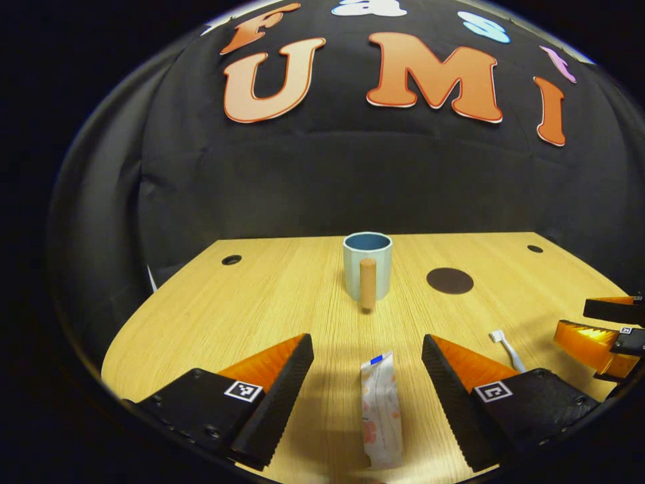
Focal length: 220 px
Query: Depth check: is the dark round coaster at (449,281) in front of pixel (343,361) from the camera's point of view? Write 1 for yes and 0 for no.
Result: 0
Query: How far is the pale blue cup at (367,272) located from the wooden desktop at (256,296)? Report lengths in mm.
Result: About 236 mm.
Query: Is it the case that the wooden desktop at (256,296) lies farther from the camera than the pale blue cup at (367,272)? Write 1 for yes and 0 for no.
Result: 1
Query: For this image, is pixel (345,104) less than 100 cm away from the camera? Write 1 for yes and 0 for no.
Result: 1
